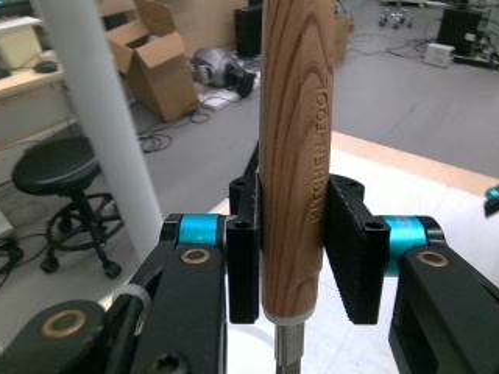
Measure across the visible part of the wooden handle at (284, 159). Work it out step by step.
Physical span ≈ 2.0 cm
Edges: (260, 159), (330, 161)
Span in the image = √((330 - 260)² + (161 - 159)²) = 70 px
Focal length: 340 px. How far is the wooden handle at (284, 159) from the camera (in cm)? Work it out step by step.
Distance from the camera = focal length · physical span / span in the image = 340 · 2.0 / 70 = 9.7 cm
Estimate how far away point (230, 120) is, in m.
2.269
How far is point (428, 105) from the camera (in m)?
2.372
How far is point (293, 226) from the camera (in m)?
0.095
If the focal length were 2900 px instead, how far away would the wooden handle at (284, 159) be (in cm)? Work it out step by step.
Distance from the camera = focal length · physical span / span in the image = 2900 · 2.0 / 70 = 82.9 cm
